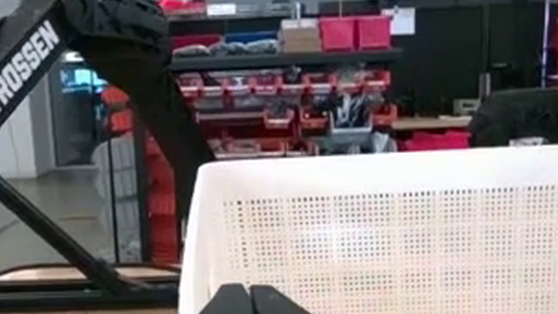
Q: How far does the camera sit from the surface at [402, 37] in meters? Number only.
A: 3.67
Q: The surface at [470, 230] closer than the surface at [200, 67]?
A: yes
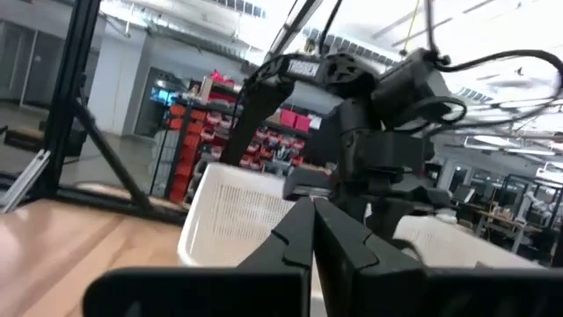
Q: How far does the camera sit from the surface at [283, 156] in meters? Number only.
A: 2.14
Q: The surface at [77, 159] closer than the surface at [54, 96]?
A: no
